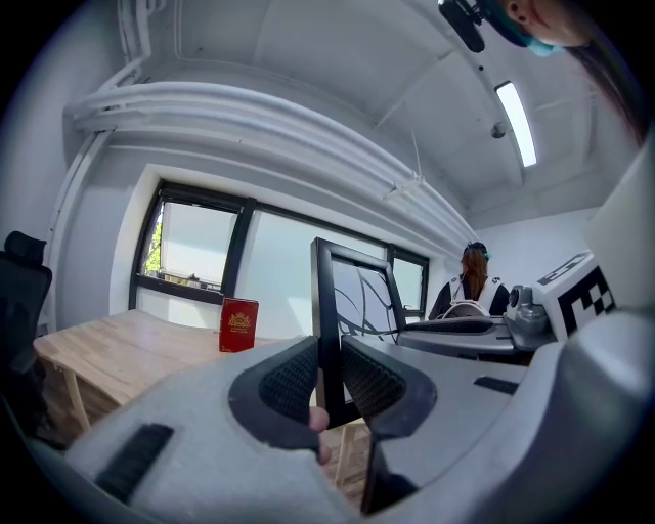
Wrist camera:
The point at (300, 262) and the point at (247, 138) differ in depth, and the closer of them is the point at (247, 138).
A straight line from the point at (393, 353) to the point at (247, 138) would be 48.4 inches long.
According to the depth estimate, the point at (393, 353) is 2.7 inches from the camera.
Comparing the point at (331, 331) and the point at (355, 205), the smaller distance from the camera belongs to the point at (331, 331).
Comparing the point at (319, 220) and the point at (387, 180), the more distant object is the point at (319, 220).
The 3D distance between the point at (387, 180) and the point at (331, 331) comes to 52.0 inches.
